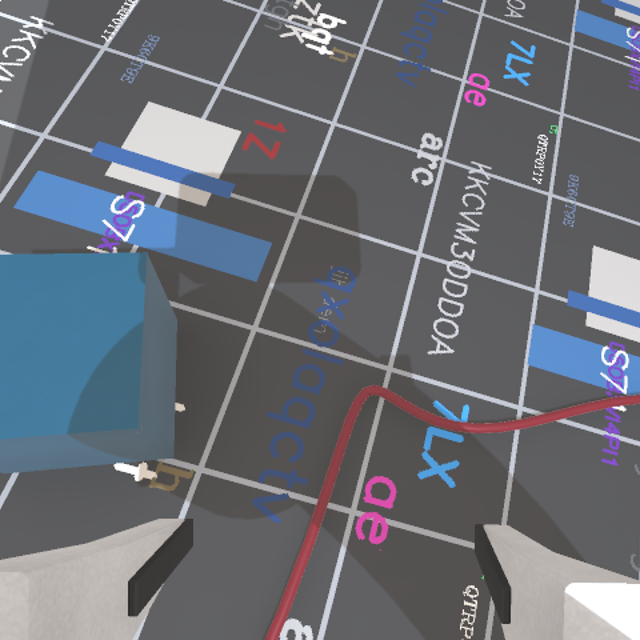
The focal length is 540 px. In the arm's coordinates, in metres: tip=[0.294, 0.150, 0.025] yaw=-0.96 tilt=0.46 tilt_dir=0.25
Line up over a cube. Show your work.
Cube: at (64, 362)
Where the gripper would land: (317, 538)
Error right in the picture ≈ -0.070 m
Error up in the picture ≈ 0.040 m
Picture right, in the arm's axes = (cos(yaw), sin(yaw)) = (cos(-0.96), sin(-0.96)) = (0.574, -0.819)
Picture up, in the arm's axes = (-sin(yaw), cos(yaw)) = (0.819, 0.574)
Move = error right × picture right + error up × picture up = -0.070 × (0.574, -0.819) + 0.040 × (0.819, 0.574) = (-0.007, 0.080) m
New position = tip + move = (0.294, 0.150) + (-0.007, 0.080) = (0.287, 0.230) m
Length of the move = √((-0.007)² + 0.080²) = 0.080 m
Lined up before moving (within 0.02 m)? 0.080 ≥ 0.02, so no
